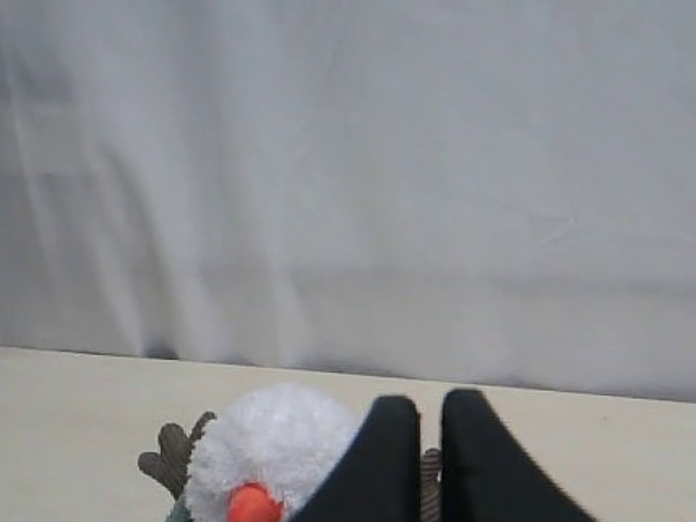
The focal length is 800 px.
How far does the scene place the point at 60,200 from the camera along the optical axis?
2.939 ft

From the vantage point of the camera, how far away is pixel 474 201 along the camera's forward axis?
75.6 cm

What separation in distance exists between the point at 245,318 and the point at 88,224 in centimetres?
19.9

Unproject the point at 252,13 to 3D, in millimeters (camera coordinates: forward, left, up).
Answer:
(755, 88, 230)

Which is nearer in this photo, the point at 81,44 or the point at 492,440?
the point at 492,440

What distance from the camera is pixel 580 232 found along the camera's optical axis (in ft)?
2.410

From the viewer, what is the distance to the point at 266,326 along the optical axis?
0.885 meters

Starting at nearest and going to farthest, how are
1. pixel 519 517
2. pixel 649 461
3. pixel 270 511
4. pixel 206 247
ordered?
pixel 519 517
pixel 270 511
pixel 649 461
pixel 206 247

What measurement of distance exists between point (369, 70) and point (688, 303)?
14.45 inches

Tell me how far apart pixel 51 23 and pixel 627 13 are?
0.550m

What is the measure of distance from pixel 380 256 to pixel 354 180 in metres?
0.083

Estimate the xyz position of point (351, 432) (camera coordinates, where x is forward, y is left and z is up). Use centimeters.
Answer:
(45.8, -0.2, -9.8)

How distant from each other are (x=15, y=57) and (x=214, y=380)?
1.282ft

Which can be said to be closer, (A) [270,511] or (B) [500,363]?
(A) [270,511]

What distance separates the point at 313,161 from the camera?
2.600 feet

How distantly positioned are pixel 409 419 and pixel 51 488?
69.6 centimetres

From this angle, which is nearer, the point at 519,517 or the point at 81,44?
the point at 519,517

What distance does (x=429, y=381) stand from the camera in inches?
32.94

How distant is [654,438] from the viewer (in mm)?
704

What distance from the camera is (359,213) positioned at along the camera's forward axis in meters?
0.798

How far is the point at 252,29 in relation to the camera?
0.760 m

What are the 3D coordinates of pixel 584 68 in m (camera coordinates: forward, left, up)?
(0.680, -0.204, 0.166)

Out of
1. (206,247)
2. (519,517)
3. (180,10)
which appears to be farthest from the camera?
(206,247)
